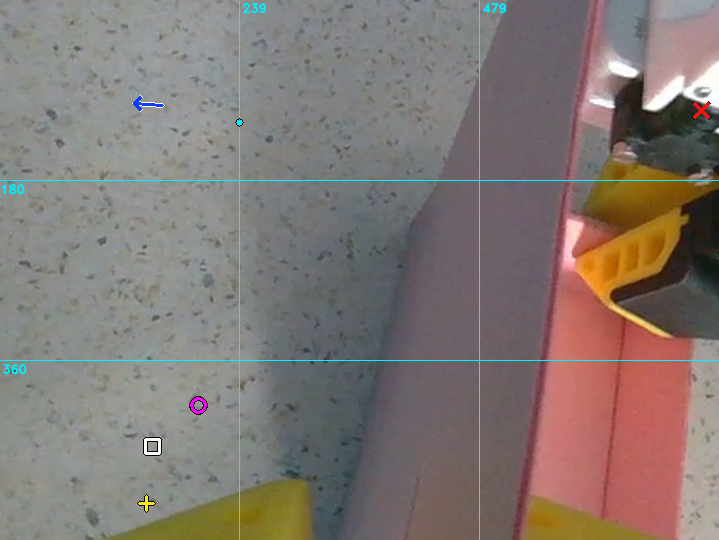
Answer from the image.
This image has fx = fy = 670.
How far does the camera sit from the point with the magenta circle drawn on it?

9.0 inches

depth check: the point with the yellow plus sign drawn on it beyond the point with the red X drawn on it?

Yep

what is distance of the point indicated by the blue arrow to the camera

10.0 inches

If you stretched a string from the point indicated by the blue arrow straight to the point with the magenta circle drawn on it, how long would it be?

4.6 inches

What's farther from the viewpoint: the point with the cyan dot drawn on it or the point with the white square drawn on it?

The point with the cyan dot drawn on it

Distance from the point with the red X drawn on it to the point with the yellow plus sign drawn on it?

7.6 inches

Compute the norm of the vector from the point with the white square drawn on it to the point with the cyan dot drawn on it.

5.0 inches

